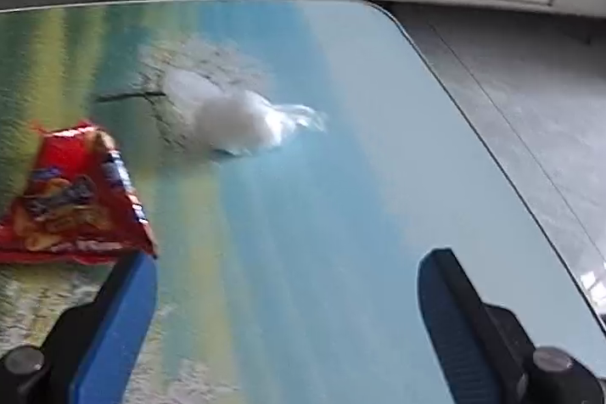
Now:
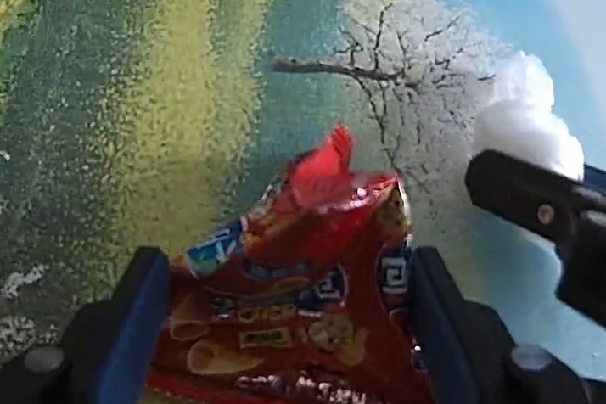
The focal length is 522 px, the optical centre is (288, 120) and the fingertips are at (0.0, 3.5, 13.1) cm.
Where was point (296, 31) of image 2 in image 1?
[111, 78]
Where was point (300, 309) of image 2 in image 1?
[75, 205]
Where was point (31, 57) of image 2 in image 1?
out of view
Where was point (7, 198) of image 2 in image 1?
out of view
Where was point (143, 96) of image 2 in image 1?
[28, 127]
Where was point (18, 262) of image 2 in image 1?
out of view
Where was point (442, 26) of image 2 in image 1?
[208, 57]
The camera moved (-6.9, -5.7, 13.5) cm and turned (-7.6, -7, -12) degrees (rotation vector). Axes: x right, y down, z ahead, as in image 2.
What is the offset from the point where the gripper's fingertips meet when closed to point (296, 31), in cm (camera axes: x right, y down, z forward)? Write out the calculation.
Match in image 1: (111, 78)
Lens distortion: too large to triangulate
Estimated depth ≈ 20.9 cm
Right of the camera = (x − centre x) × depth / focal length = (296 − 288) × 20.9 / 522 = 0.3 cm
Down from the camera = (y − centre y) × depth / focal length = (31 − 120) × 20.9 / 522 = -3.6 cm
From the fingertips = (right, down, depth) − fingertips = (0.3, -3.6, 20.9) − (0.0, 3.5, 13.1) = (0.3, -7.1, 7.8) cm
Between the fingers? no
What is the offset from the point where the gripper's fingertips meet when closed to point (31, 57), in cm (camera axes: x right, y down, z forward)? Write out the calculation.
Match in image 1: out of view, so can't triangulate
Estimated depth ≈ 17.3 cm
Right of the camera ≈ -9.3 cm
Down from the camera ≈ -2.3 cm
From the fingertips = (right, down, depth) − fingertips = (-9.3, -2.3, 17.3) − (0.0, 3.5, 13.1) = (-9.3, -5.8, 4.2) cm
Between the fingers? no
